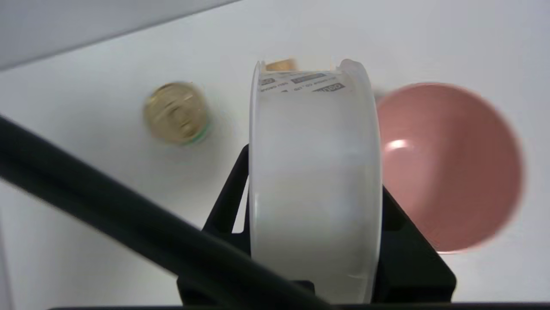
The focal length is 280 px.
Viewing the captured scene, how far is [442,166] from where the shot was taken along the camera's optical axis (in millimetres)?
297

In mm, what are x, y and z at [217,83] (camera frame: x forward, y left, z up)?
(335, 69, 89)

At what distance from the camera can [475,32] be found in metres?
0.331

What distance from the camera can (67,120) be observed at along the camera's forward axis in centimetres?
33.6

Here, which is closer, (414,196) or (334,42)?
(414,196)

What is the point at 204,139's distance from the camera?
326mm

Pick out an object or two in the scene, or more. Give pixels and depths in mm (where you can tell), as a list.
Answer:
- bowl (451, 168): 291 mm
- cup (316, 184)
- tin (177, 112): 295 mm

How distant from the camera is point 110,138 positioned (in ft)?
1.085

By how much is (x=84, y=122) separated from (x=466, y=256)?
46.6 centimetres

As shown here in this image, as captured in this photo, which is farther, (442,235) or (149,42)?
(149,42)

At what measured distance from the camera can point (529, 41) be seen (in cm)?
32.6

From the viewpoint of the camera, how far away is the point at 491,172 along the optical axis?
256 millimetres

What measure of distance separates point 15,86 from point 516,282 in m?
0.624

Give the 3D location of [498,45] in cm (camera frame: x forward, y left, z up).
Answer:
(32.7, -26.8, 13.2)

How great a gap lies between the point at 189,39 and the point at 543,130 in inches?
16.89

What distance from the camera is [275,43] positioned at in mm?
340

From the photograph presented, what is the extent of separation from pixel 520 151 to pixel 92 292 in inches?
17.74

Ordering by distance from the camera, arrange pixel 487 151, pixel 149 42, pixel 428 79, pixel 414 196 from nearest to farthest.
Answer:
1. pixel 487 151
2. pixel 414 196
3. pixel 428 79
4. pixel 149 42
